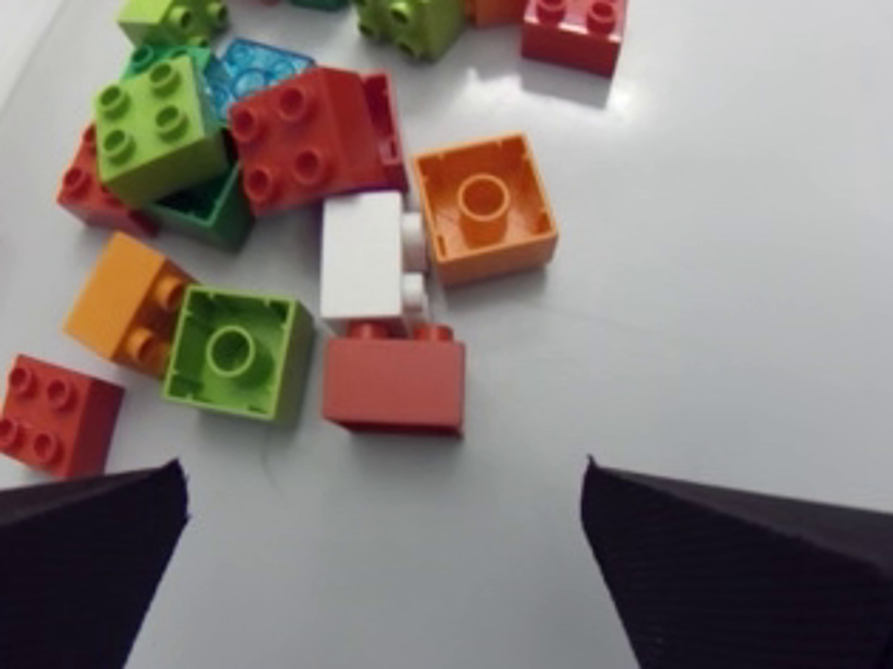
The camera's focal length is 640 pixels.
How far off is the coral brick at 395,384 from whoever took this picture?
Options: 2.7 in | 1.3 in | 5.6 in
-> 5.6 in
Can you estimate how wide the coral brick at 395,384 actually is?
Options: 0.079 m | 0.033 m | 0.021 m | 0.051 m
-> 0.021 m
